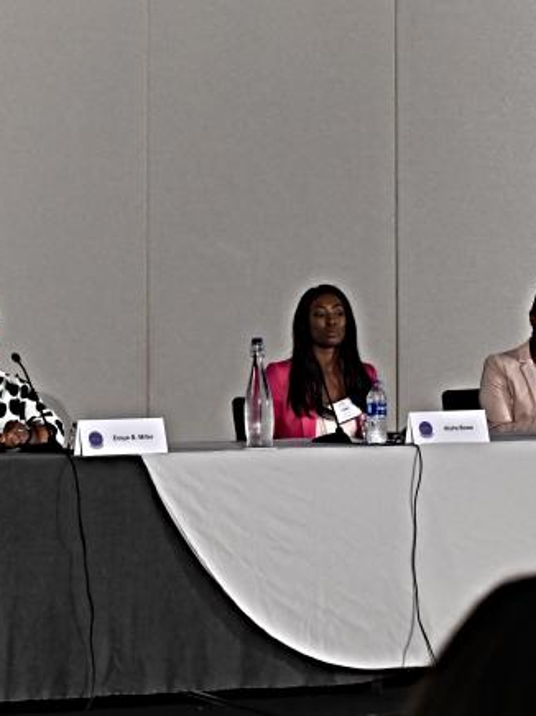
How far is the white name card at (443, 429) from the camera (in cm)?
443.0
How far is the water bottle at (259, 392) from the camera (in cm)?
439.5
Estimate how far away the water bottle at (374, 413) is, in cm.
440.6
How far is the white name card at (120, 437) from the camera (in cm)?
408.6
